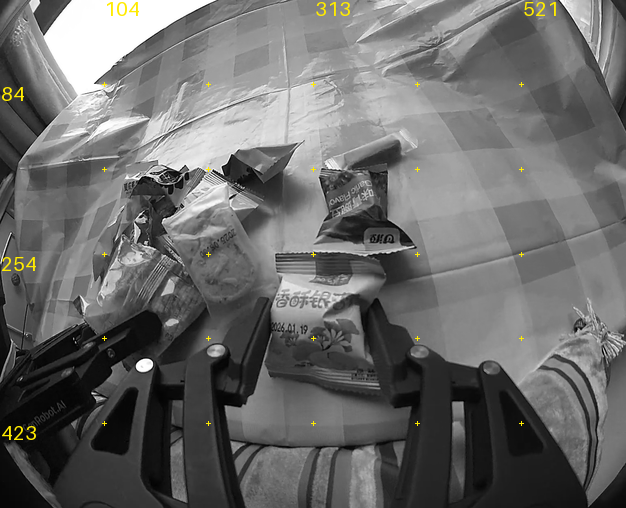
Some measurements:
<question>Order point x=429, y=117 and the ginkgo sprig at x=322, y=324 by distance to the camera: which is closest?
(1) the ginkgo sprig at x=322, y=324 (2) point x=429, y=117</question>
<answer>(1)</answer>
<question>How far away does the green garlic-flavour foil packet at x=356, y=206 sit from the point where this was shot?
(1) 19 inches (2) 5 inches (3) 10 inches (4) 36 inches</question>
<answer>(2)</answer>
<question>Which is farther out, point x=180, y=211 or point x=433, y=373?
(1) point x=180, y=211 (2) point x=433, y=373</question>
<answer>(1)</answer>
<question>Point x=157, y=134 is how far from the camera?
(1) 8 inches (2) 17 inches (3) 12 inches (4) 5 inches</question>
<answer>(3)</answer>
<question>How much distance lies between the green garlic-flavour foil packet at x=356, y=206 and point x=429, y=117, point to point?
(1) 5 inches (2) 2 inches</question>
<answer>(1)</answer>
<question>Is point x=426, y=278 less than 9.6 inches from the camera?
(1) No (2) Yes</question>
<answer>(2)</answer>
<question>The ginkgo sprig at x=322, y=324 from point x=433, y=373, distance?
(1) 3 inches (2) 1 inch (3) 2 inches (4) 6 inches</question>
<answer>(3)</answer>
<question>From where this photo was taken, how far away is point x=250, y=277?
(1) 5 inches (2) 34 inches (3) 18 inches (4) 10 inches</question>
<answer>(1)</answer>
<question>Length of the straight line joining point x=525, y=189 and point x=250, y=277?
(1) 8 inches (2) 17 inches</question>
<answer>(1)</answer>
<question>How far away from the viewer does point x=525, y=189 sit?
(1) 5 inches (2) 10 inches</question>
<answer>(1)</answer>
